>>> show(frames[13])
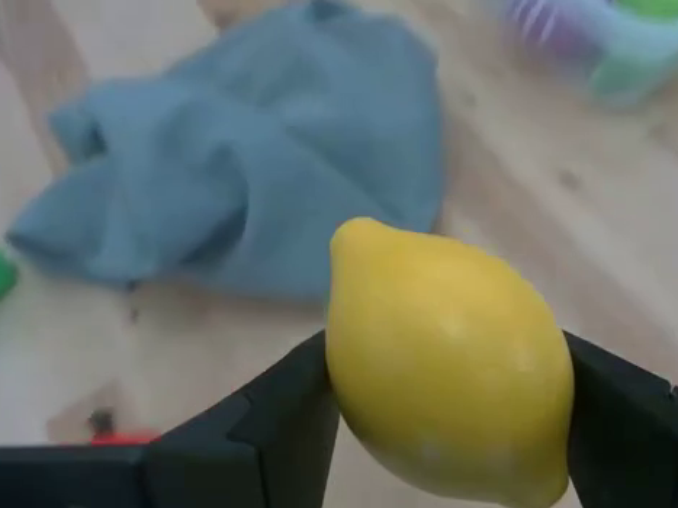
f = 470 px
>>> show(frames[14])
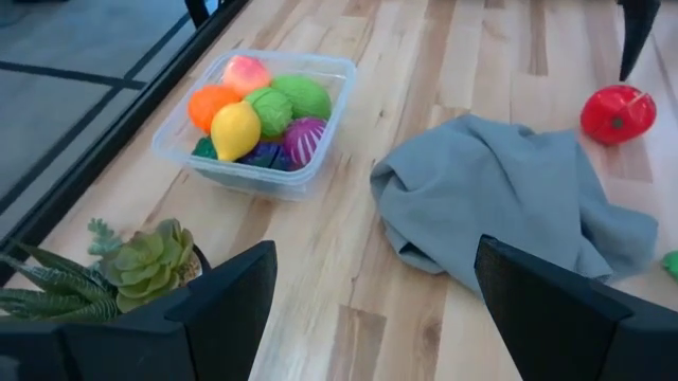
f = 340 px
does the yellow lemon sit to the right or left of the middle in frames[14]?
left
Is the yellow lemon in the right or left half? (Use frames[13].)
right
